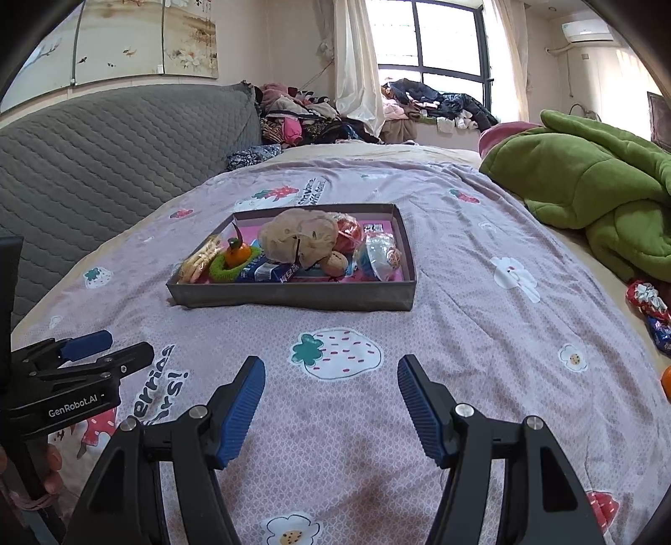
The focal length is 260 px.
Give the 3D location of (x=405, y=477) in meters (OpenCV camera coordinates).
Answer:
(0.044, 0.112, 0.124)

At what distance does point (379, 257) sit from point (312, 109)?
2.11m

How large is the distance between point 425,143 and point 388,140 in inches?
16.66

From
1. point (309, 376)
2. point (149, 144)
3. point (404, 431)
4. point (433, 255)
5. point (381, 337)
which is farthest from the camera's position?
point (149, 144)

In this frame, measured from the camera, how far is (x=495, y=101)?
2.04m

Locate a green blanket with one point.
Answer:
(587, 180)

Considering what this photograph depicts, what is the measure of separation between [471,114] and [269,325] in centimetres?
300.4

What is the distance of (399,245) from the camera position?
1.138 feet

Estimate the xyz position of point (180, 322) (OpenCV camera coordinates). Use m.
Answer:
(-0.182, 0.035, 0.267)

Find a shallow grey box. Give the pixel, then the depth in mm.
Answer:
(294, 295), 265 mm

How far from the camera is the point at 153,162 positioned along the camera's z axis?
2.380 ft

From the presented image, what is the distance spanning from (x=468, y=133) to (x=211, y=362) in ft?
9.96

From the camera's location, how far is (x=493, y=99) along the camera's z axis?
6.809 ft

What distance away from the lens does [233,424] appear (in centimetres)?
7.5

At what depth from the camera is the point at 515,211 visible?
0.41 metres

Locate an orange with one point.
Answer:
(666, 380)

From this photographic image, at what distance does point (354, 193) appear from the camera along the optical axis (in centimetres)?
56.1

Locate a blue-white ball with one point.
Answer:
(378, 255)

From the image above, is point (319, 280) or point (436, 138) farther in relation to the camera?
point (436, 138)

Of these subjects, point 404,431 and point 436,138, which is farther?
point 436,138

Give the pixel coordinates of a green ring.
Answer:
(222, 272)

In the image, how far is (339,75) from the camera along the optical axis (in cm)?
180.2
